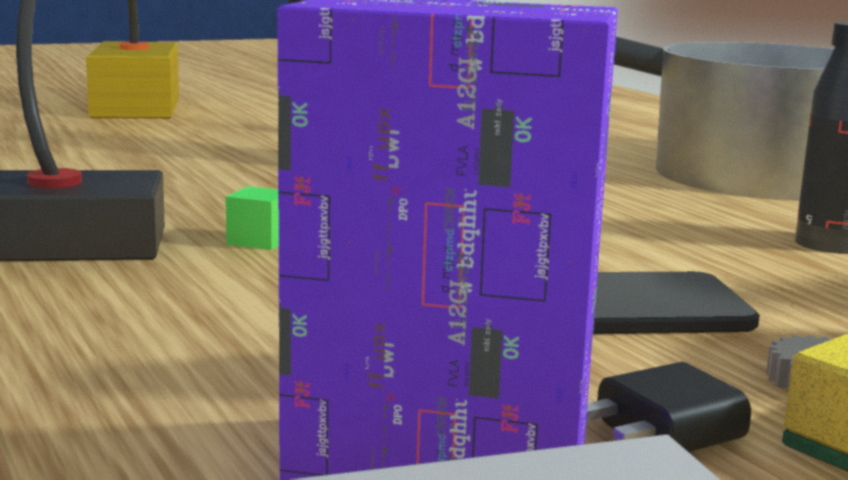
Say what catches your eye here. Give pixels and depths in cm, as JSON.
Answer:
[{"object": "pot", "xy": [731, 112], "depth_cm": 81.4}]

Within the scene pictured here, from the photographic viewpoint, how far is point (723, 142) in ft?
2.699

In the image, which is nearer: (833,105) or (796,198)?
(833,105)

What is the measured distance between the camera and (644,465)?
0.281 metres

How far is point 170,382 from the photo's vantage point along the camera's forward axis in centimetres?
47.1

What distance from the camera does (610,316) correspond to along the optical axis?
54.2 centimetres

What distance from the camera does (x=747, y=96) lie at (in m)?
0.805

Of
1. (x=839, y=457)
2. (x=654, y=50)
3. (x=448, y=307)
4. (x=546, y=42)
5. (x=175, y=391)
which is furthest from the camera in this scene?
(x=654, y=50)

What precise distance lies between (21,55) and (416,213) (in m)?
0.379

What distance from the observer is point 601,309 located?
1.808 feet

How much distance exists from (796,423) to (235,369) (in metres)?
0.229

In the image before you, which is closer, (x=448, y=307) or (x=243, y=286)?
(x=448, y=307)

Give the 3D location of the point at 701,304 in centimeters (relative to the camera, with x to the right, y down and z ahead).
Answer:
(13.7, 3.2, 56.3)

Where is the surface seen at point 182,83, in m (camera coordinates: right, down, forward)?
(-0.270, -0.175, 1.269)

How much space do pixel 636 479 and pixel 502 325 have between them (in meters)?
0.089

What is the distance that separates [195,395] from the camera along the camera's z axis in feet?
1.507

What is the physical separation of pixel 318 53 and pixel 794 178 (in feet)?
1.827

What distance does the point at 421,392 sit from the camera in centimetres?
36.5
